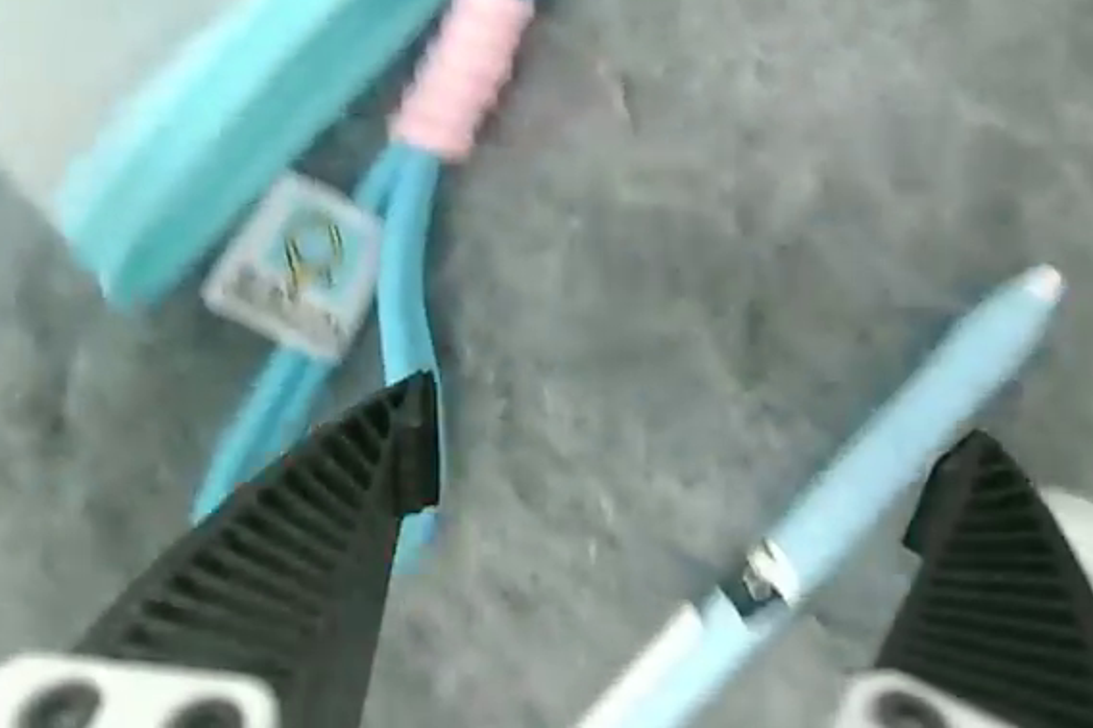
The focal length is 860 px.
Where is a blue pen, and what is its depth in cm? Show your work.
Location: (880, 460)
Endpoints: (805, 487), (861, 540)
Size in the image = √((861 - 805)² + (540 - 487)²) = 77 px
Actual size ≈ 1.5 cm
Distance from the camera = focal length × actual size / size in the image = 860 × 1.5 / 77 = 16.8 cm
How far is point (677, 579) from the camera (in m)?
0.169
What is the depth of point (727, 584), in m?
0.165
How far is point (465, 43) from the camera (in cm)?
16.4
